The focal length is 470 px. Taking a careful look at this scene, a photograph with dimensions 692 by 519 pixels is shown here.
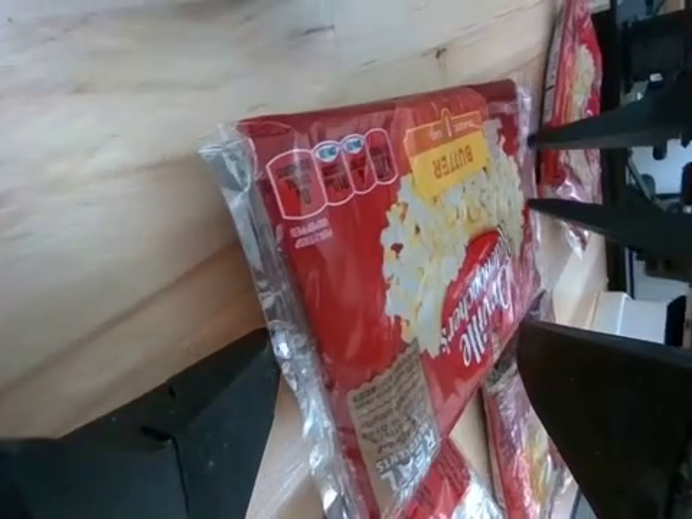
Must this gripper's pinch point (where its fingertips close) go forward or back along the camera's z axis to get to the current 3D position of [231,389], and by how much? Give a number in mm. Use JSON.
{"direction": "back", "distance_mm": 28}

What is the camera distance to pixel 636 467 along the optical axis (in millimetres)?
64

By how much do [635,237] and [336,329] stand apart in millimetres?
176

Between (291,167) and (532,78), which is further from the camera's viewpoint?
(532,78)

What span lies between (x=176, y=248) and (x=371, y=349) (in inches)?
2.07

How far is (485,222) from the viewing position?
17.7cm

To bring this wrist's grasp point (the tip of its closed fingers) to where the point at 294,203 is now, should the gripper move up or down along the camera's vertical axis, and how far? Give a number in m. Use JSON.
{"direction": "up", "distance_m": 0.032}

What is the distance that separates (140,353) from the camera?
9.6 cm

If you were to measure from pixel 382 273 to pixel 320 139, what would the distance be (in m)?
0.038

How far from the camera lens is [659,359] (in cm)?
6.8

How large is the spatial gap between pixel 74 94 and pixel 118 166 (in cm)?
1.5

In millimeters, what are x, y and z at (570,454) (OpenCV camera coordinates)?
(41, 35, 83)

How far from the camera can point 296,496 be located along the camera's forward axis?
136 millimetres

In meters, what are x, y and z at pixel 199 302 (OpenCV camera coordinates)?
(-0.034, 0.010, 0.109)

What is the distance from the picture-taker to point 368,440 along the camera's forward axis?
11.6cm

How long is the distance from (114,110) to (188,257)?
3.4cm

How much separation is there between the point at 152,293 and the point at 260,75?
0.214 feet

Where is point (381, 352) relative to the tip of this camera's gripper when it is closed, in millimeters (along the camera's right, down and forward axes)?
(-3, 4, 12)

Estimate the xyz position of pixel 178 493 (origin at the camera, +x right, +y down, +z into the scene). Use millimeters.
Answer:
(-23, 32, 64)

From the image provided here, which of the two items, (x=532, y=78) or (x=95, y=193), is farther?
(x=532, y=78)

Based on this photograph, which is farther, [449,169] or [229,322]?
[449,169]

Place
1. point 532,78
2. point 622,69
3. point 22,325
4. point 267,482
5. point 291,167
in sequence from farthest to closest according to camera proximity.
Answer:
point 622,69 > point 532,78 > point 267,482 > point 291,167 > point 22,325

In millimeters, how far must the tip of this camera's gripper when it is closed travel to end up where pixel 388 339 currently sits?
15

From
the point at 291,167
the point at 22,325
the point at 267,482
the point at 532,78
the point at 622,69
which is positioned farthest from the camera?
the point at 622,69

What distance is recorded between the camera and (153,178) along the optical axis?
99 mm

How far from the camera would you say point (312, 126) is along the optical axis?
4.19 inches

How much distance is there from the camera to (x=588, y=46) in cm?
35.0
